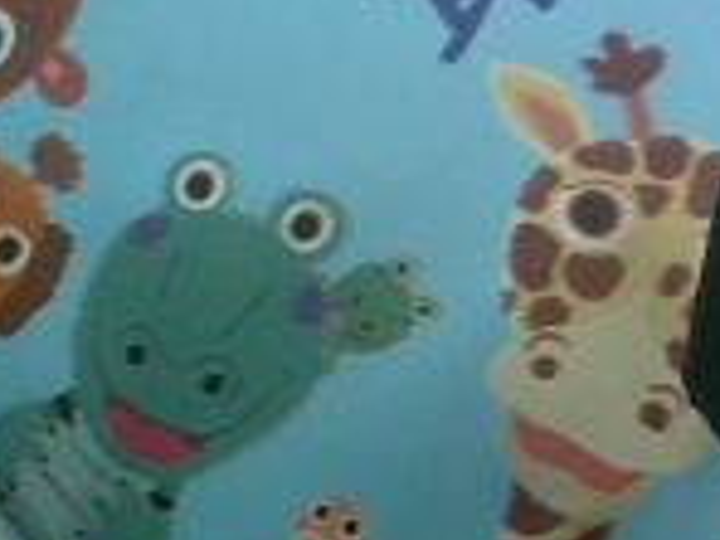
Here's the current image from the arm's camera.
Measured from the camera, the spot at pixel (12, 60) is 14.4 centimeters away.
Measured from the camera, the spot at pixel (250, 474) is 12.9 centimeters away.
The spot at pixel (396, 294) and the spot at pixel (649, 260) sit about 2.9 centimeters from each other.
